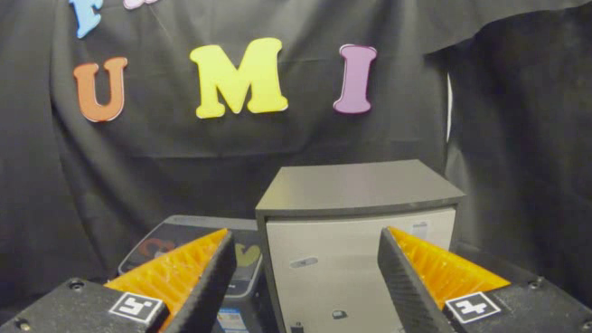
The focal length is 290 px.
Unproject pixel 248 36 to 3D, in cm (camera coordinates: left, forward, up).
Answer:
(19.0, 99.3, 55.6)

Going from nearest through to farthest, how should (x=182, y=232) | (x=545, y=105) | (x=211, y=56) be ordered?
(x=545, y=105) → (x=182, y=232) → (x=211, y=56)

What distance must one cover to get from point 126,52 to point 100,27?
24.4 cm

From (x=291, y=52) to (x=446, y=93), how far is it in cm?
61.9

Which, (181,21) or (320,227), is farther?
(181,21)

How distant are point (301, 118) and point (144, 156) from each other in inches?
27.35

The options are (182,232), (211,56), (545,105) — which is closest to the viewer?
(545,105)

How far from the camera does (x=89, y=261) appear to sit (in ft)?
3.757

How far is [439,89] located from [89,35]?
5.239 ft

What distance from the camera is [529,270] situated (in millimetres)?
609

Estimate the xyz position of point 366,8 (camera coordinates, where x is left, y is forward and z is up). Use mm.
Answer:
(-272, 944, 690)

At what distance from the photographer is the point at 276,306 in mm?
565

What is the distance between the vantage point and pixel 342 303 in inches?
21.59

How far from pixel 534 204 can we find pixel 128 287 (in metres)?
0.883

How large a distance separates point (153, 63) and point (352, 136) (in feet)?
2.899

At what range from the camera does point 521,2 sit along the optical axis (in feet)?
1.231

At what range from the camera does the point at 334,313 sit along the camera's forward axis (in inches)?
21.99

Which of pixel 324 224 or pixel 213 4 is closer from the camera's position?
pixel 324 224

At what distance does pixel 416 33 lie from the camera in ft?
3.087

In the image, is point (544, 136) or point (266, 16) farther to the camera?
point (266, 16)

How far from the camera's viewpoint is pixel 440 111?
98.5cm

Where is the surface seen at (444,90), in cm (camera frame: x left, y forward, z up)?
(-56.3, 96.6, 31.0)

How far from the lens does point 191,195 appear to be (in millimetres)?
1171
